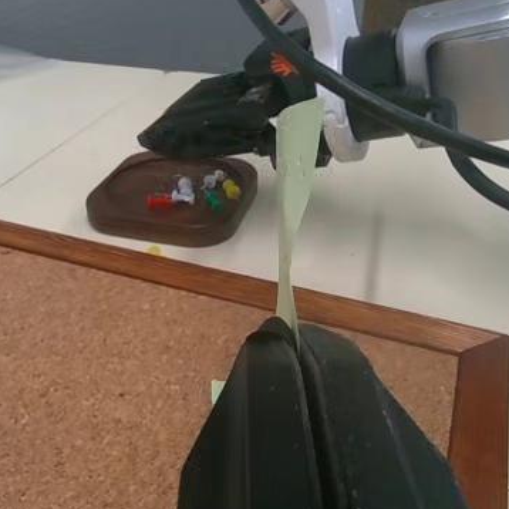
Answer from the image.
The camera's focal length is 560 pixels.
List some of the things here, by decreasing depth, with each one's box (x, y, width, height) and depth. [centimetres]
push pin: [176, 176, 19, 22], 32.8 cm
push pin: [146, 195, 27, 15], 31.4 cm
brown tray: [87, 152, 170, 95], 31.4 cm

